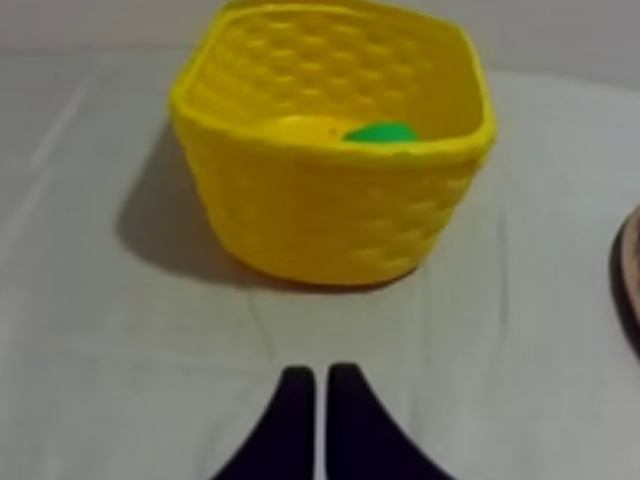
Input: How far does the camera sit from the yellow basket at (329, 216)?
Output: 0.363 m
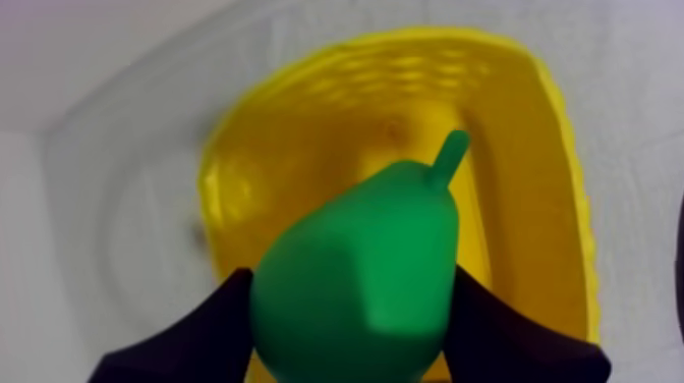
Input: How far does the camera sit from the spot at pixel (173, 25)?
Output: 0.340 m
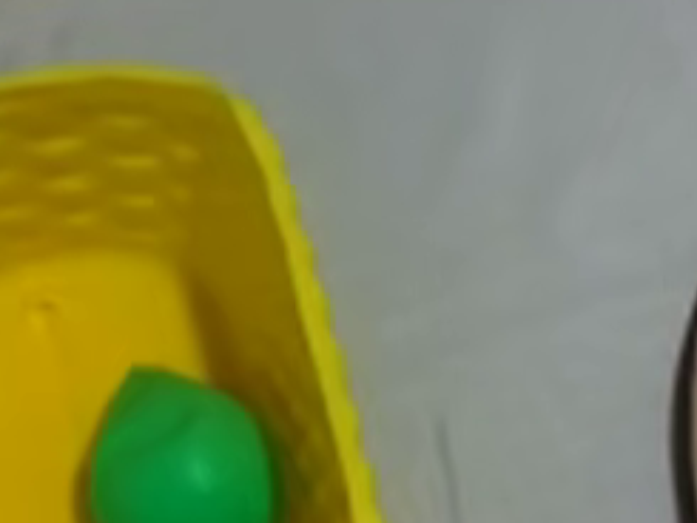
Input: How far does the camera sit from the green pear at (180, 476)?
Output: 0.354 m
